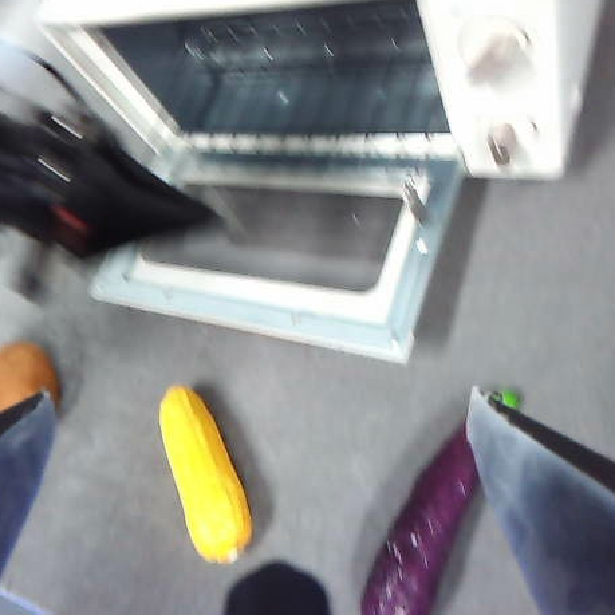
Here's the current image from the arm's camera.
What's the distance from the claw tips to the oven seen at column 473, row 52? Round it. Answer: approx. 11 in
